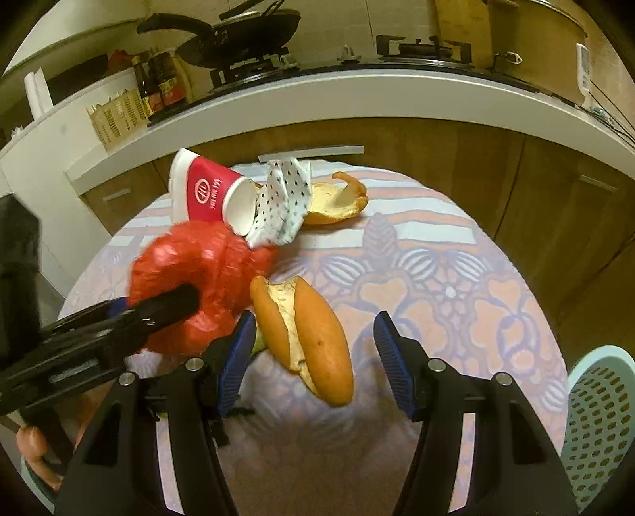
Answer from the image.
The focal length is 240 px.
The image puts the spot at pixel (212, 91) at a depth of 44 cm.
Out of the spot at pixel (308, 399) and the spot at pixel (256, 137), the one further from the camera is the spot at pixel (256, 137).
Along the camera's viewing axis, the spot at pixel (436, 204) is 20 cm out.
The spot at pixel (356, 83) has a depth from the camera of 21 cm.
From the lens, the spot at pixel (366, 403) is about 12 cm away.
